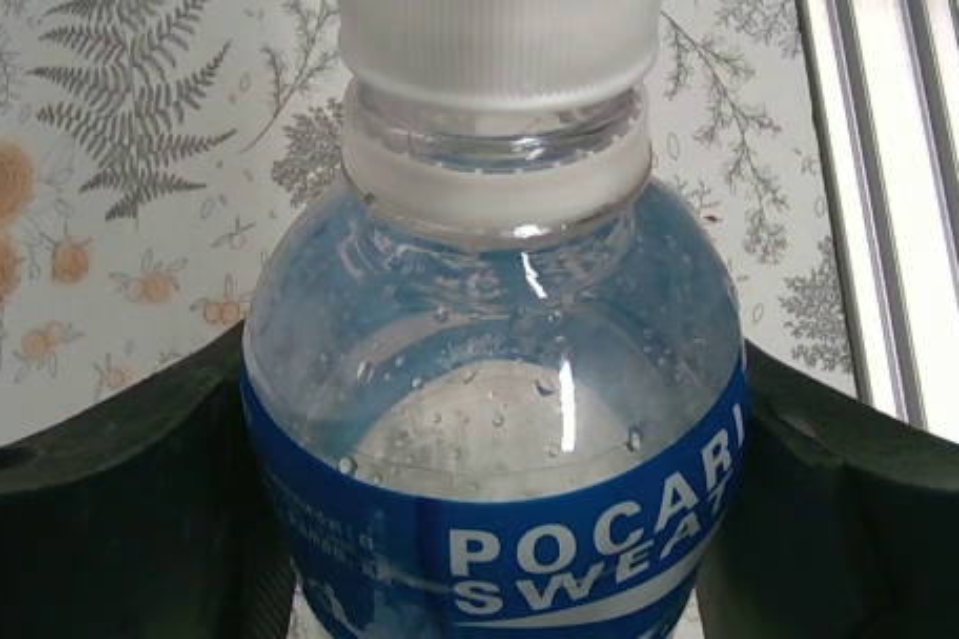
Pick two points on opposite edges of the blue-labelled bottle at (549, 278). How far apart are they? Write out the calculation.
Real span ≈ 5.5 cm
Opposite edges: (259, 278), (728, 278)
Span in pixels = 728 − 259 = 469 px
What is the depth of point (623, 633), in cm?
8.9
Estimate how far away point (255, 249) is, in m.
0.362
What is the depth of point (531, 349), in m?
0.080
